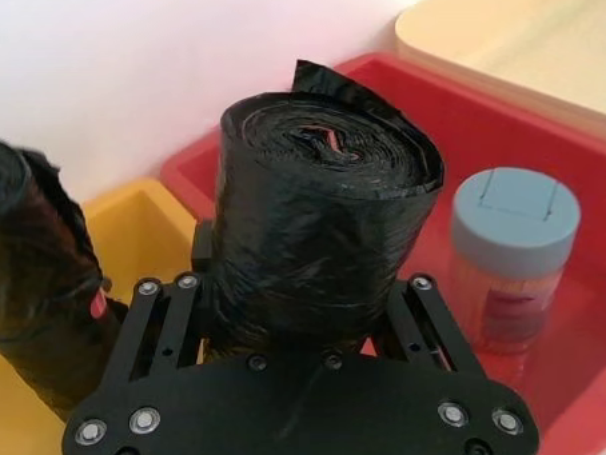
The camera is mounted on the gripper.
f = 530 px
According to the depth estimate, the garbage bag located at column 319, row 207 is 11.4 cm from the camera.
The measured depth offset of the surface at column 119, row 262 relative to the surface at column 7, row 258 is 14.6 cm.
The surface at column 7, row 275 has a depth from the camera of 16.8 cm.
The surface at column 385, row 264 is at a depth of 13.1 cm.
